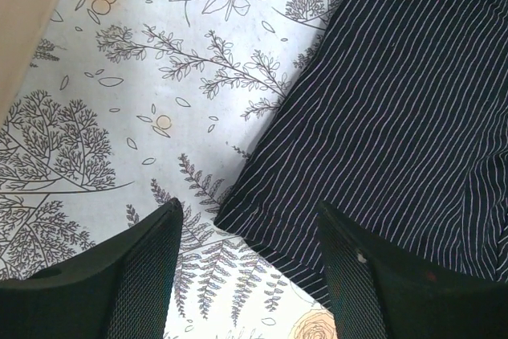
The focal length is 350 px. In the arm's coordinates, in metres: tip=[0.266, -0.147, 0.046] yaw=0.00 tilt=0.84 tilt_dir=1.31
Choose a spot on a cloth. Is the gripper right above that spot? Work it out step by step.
Cloth: pixel (430, 130)
Spot straight below the gripper: (231, 192)
Error right in the picture ≈ 0.127 m
Error up in the picture ≈ 0.035 m
Picture right, in the arm's axes = (cos(yaw), sin(yaw)) = (cos(0.00), sin(0.00)) = (1.000, 0.000)
Picture up, in the arm's axes = (-sin(yaw), cos(yaw)) = (0.000, 1.000)
Move = error right × picture right + error up × picture up = 0.127 × (1.000, 0.000) + 0.035 × (0.000, 1.000) = (0.127, 0.035) m
New position = tip + move = (0.266, -0.147) + (0.127, 0.035) = (0.393, -0.112) m
Distance to move = √(0.127² + 0.035²) = 0.132 m
Lined up (within 0.02 m)? 0.132 ≥ 0.02, so no
